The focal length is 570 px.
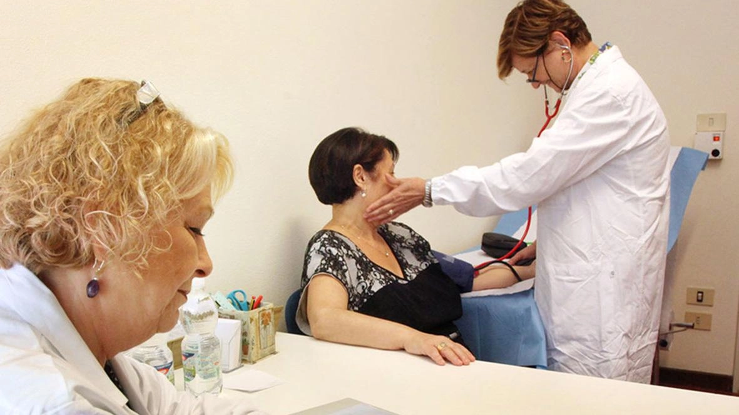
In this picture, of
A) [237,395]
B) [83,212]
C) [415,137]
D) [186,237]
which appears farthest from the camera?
[415,137]

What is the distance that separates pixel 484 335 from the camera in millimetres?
1970

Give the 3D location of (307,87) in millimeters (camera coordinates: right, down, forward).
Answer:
(-207, -401, 1896)

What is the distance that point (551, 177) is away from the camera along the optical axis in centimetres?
171

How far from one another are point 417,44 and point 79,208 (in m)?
2.15

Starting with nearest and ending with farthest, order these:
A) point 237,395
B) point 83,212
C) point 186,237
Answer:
point 83,212 < point 186,237 < point 237,395

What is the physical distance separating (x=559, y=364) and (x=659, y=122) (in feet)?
2.63

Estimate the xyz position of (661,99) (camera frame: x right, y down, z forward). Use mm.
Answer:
(1804, -668, 3506)

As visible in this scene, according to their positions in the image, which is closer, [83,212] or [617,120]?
[83,212]

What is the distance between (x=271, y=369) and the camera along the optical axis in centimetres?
137

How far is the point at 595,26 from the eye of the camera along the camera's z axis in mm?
3730

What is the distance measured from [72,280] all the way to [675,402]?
43.5 inches

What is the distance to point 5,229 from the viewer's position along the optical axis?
0.62m

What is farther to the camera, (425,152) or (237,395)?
(425,152)

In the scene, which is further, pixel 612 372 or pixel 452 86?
pixel 452 86

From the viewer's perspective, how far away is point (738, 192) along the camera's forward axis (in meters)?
3.34

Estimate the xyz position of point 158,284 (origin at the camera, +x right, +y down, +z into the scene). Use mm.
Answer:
(-272, 100, 731)

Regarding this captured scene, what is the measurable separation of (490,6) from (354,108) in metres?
1.62

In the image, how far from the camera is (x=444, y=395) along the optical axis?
3.88 feet

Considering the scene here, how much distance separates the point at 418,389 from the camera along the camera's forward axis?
1218 mm

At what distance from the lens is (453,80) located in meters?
2.92

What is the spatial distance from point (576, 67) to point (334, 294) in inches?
42.6

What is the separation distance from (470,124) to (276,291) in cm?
173
